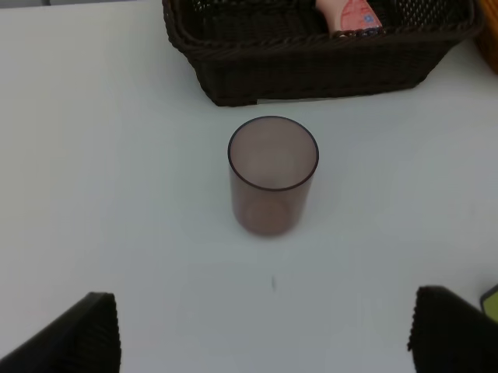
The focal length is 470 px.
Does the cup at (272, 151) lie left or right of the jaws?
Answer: Hmm, right.
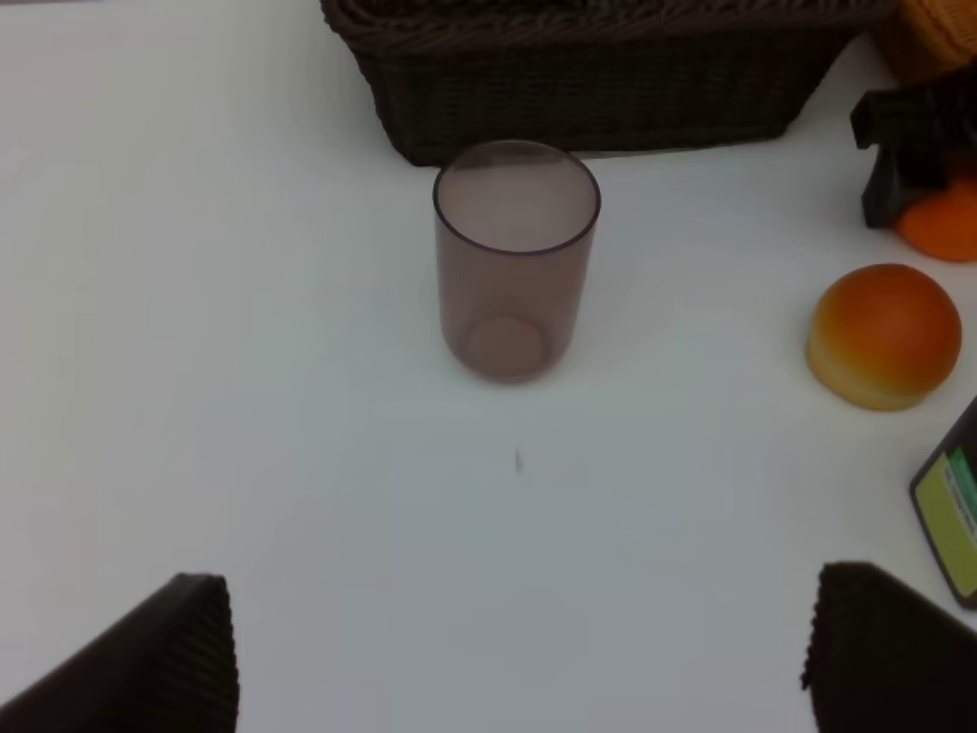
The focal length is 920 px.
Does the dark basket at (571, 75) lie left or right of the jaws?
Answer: Hmm, right.
